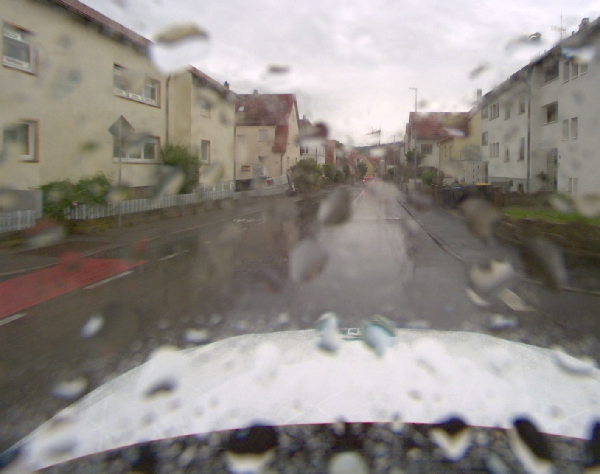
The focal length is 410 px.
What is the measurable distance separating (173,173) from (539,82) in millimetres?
19417

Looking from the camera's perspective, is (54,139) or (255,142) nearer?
(54,139)

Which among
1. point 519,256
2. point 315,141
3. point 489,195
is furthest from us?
point 315,141

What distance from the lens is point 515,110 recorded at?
22.2 metres

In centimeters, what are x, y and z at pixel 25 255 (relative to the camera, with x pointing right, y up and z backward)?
(-475, -25, -810)

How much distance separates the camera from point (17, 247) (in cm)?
908

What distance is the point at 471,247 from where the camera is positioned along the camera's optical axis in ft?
26.8

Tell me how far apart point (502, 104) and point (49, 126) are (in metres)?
24.4

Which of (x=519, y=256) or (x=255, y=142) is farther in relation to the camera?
(x=255, y=142)

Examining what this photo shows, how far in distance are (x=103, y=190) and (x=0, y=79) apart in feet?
16.4

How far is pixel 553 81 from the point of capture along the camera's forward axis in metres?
18.0

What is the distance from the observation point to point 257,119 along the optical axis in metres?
43.0

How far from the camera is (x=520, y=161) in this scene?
21894 millimetres

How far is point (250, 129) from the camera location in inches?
1677

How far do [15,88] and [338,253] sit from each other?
38.7ft

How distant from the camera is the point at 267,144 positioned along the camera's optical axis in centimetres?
4254

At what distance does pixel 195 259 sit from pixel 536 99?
802 inches

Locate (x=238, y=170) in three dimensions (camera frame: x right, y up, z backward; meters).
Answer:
(-4.28, 4.87, -30.48)

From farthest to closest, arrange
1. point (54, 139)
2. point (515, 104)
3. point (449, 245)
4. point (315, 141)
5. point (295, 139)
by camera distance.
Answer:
1. point (315, 141)
2. point (295, 139)
3. point (515, 104)
4. point (54, 139)
5. point (449, 245)

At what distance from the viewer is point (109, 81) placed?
17.4 metres

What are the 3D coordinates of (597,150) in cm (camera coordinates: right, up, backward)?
(1174, 327, -1452)

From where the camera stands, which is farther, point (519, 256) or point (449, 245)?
point (449, 245)

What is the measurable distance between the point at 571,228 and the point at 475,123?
34779 mm
